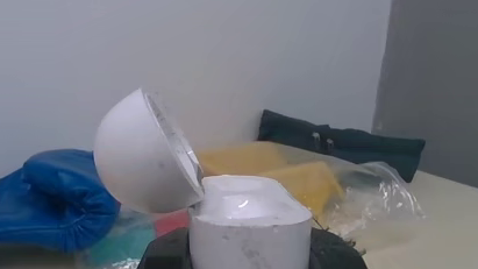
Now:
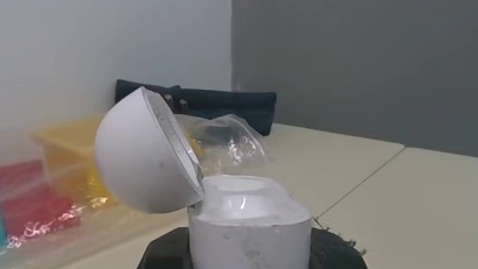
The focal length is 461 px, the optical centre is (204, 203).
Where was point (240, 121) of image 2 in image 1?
[389, 170]
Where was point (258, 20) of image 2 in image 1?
[414, 63]
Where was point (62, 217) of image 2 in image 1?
hidden
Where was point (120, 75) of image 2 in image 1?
[267, 106]
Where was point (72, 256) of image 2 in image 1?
out of view
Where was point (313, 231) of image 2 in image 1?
on the gripper
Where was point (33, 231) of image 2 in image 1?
hidden
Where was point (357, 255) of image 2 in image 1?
on the gripper
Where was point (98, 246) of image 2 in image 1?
out of view
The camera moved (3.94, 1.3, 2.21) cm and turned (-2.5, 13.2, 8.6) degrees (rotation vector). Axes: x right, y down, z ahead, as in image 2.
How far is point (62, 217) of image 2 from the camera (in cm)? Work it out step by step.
Same point in image 1: hidden, so can't triangulate
Estimated depth ≈ 42.9 cm
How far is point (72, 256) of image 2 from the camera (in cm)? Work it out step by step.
Same point in image 1: out of view, so can't triangulate
Estimated depth ≈ 42.7 cm
